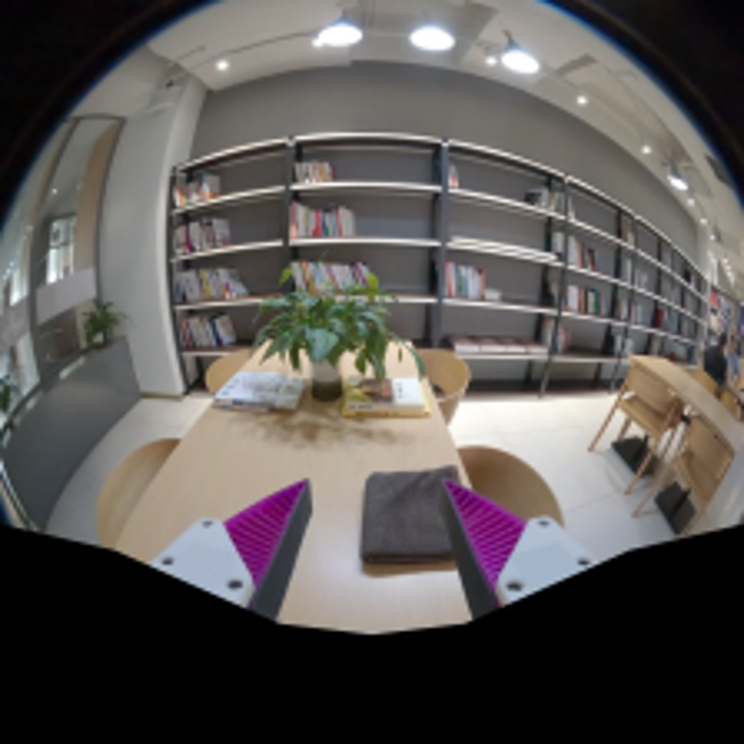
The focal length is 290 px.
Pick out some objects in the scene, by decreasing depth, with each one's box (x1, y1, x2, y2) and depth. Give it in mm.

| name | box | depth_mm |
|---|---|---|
| book | [448, 335, 482, 352] | 2208 |
| book | [196, 173, 219, 199] | 1632 |
| wooden chair | [418, 349, 472, 422] | 1214 |
| wooden chair | [206, 349, 252, 395] | 1117 |
| book | [213, 372, 306, 412] | 807 |
| book | [342, 375, 428, 418] | 798 |
| green potted plant | [256, 272, 425, 402] | 702 |
| wooden chair | [458, 445, 565, 525] | 655 |
| wooden table | [116, 382, 472, 631] | 575 |
| dark gray folded cloth | [362, 465, 458, 565] | 431 |

